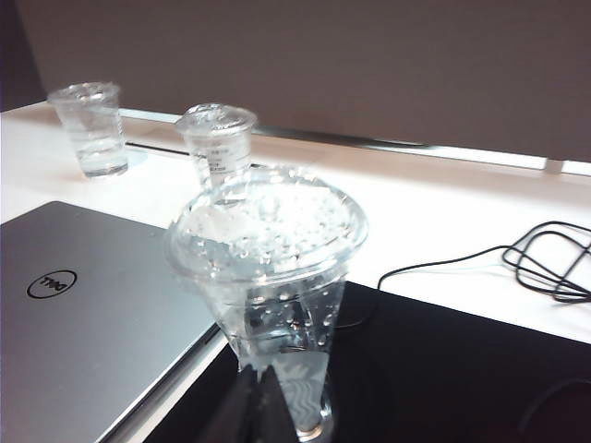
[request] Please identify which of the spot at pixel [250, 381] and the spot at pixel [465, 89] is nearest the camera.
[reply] The spot at pixel [250, 381] is in front.
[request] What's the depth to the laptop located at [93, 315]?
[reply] Close to 33.4cm.
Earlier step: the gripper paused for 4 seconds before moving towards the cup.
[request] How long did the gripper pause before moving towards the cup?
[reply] The gripper paused for 4 seconds.
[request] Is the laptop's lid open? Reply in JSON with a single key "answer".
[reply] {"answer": "no"}
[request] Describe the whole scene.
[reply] Three clear plastic cups stand on a white surface and a black area in front of it, with one cup much nearer the camera than the others. A closed grey Dell laptop lies on the left, and a thin black cable is loosely coiled on the right. A plain dark backdrop fills the top of the view.
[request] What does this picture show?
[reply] It shows clear plastic cups, a grey laptop and a black cable on a black and white work surface.
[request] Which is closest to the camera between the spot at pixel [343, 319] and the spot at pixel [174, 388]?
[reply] It's the spot at pixel [174, 388].
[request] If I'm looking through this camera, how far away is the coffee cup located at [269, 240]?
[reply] That's 17.4cm.
